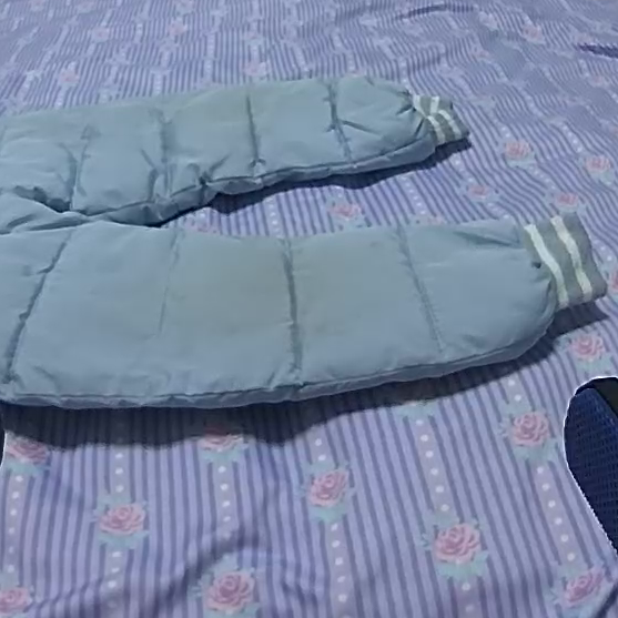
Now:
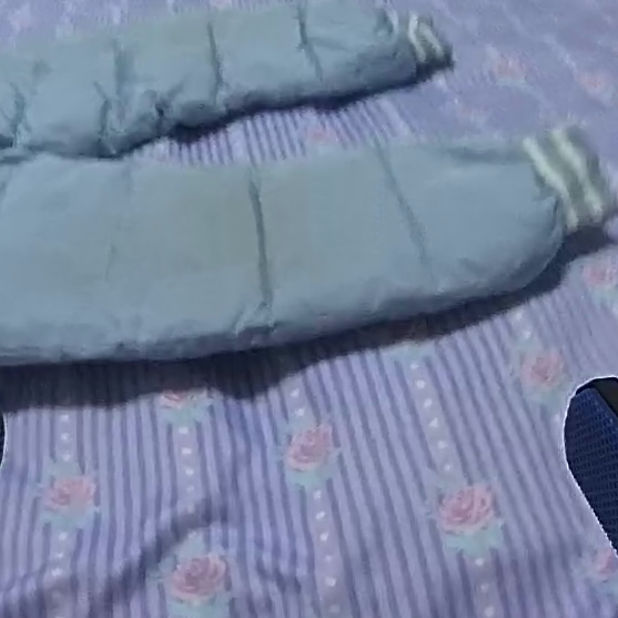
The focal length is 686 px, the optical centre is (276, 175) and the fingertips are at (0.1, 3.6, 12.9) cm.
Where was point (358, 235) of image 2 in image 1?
[377, 308]
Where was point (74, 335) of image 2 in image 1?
[131, 385]
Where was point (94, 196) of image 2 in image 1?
[145, 262]
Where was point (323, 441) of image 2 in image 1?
[340, 482]
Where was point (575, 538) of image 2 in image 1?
[548, 570]
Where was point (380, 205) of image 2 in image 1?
[396, 282]
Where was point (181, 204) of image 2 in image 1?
[223, 273]
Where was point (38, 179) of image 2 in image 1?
[93, 242]
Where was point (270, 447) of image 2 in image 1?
[295, 485]
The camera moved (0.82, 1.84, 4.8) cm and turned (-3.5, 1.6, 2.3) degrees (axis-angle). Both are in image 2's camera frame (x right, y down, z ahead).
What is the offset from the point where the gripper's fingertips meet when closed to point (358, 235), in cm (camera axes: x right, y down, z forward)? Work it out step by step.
Match in image 1: (377, 308)
Lens distortion: too large to triangulate
Depth by eye ≈ 30.0 cm
Right of the camera = (x − centre x) × depth ÷ focal length = (358 − 276) × 30.0 ÷ 686 = 3.6 cm
Down from the camera = (y − centre y) × depth ÷ focal length = (235 − 175) × 30.0 ÷ 686 = 2.6 cm
From the fingertips = (right, down, depth) − fingertips = (3.6, 2.6, 30.0) − (0.1, 3.6, 12.9) = (3.5, -1.0, 17.1) cm
Between the fingers? no
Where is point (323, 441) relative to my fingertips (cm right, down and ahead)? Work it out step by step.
Match in image 1: (340, 482)
Lens distortion: too large to triangulate
Depth by eye ≈ 24.6 cm
Right of the camera ≈ 1.8 cm
Down from the camera ≈ 10.1 cm
From the fingertips = (right, down, depth) − fingertips = (1.8, 10.1, 24.6) − (0.1, 3.6, 12.9) = (1.7, 6.5, 11.7) cm
Between the fingers? no
